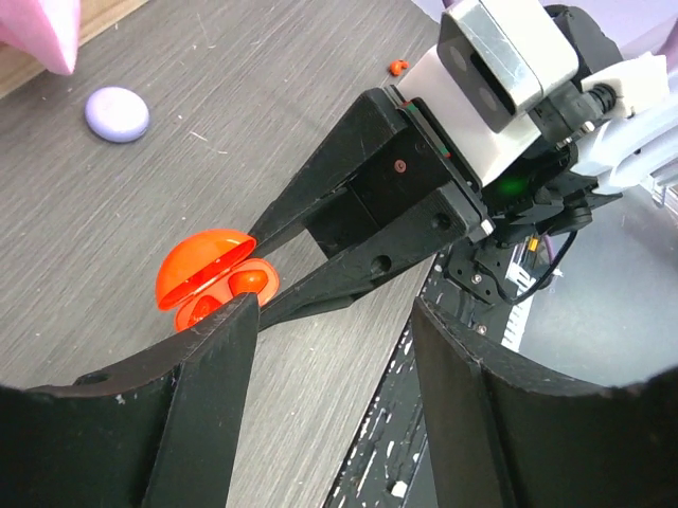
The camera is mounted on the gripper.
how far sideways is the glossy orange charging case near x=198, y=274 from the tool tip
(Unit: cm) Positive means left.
5.3
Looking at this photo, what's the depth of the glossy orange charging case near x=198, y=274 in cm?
16.3
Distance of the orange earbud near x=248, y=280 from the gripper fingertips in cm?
4.5
